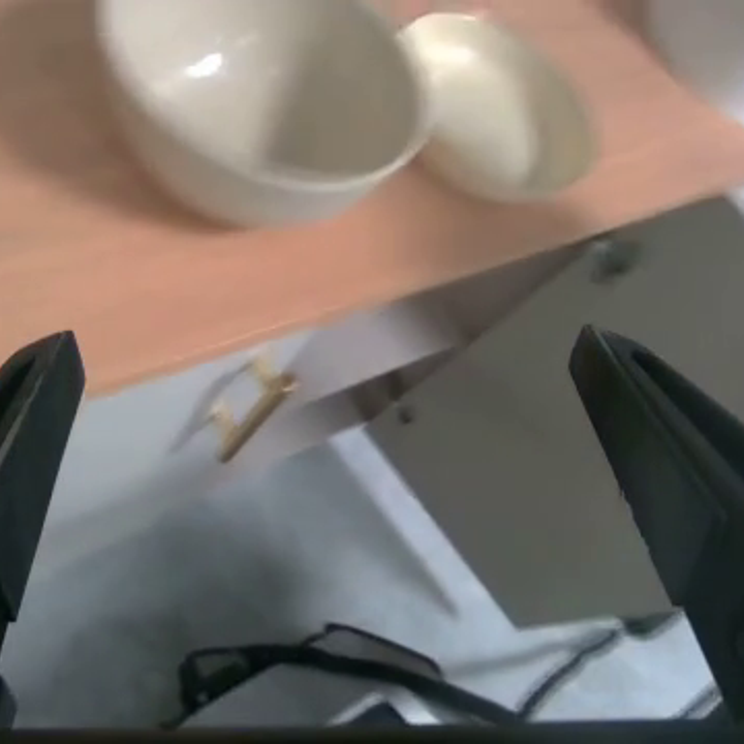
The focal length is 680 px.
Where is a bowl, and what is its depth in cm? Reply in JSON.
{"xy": [267, 85], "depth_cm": 35.5}
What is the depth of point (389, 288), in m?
0.330
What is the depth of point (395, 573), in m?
1.125
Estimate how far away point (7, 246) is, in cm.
26.9
